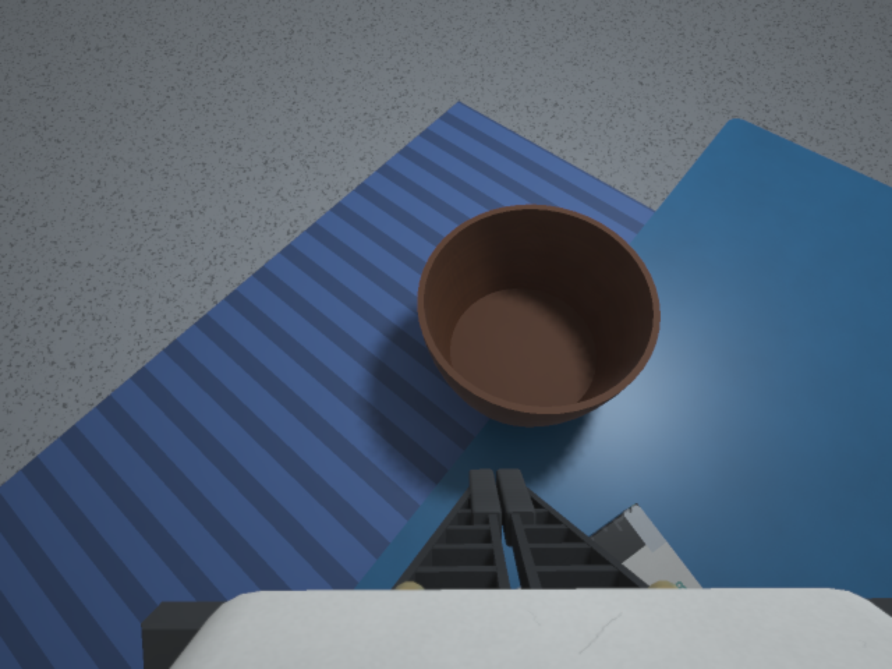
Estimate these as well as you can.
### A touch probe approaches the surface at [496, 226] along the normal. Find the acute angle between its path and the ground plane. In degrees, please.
6 degrees

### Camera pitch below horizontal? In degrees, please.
63 degrees

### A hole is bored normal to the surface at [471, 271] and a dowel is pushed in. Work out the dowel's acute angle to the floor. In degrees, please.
13 degrees

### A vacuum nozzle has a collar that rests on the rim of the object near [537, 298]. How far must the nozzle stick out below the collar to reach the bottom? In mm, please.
65 mm

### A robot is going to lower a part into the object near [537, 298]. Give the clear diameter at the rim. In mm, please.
118 mm

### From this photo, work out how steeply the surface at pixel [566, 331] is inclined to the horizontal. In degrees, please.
0 degrees

